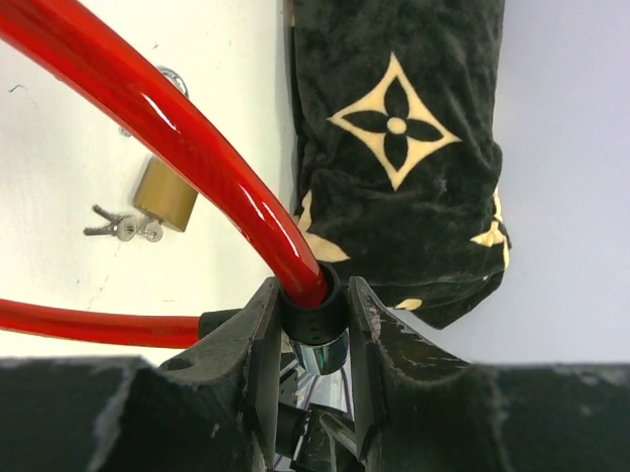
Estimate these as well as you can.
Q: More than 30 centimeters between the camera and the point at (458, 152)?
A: yes
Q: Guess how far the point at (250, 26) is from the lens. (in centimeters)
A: approx. 44.9 centimeters
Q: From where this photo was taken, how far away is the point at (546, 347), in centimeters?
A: approx. 66.0 centimeters
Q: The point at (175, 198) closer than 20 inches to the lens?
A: yes
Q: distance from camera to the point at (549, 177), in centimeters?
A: approx. 61.7 centimeters
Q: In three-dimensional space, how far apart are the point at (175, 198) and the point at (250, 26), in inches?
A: approx. 9.1 inches
